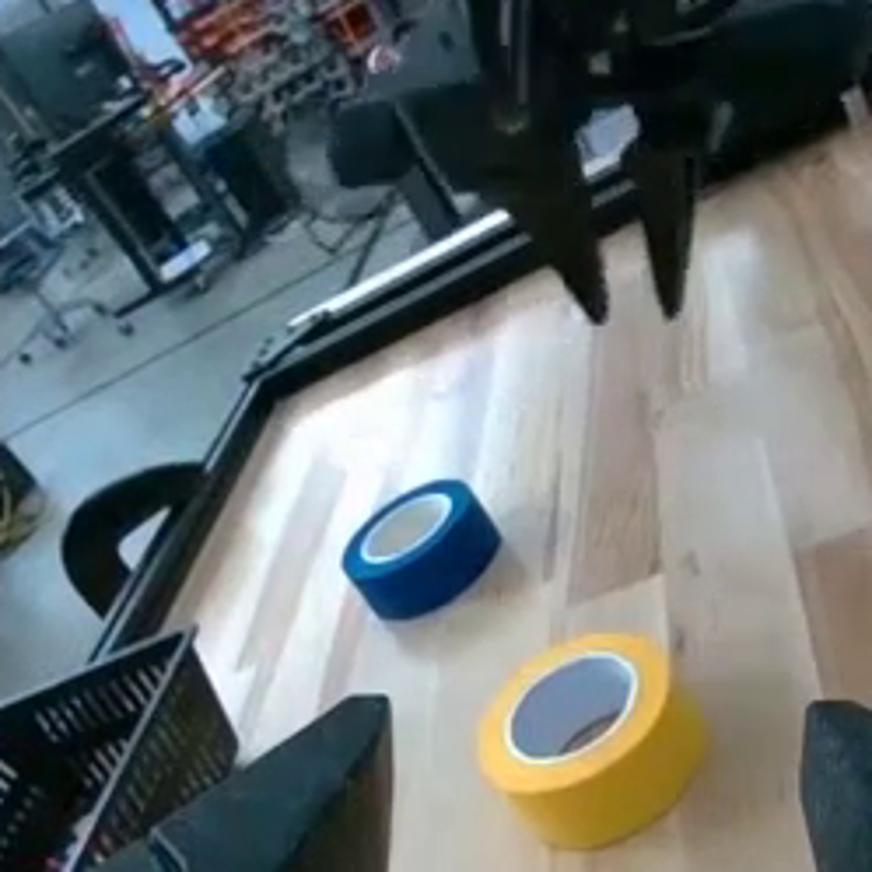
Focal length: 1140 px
- closer to camera (the blue tape roll at column 425, row 544 vs the yellow tape roll at column 590, row 737): the yellow tape roll
- width across the yellow tape roll at column 590, row 737: 0.06 m
- the blue tape roll at column 425, row 544 span across: 0.06 m
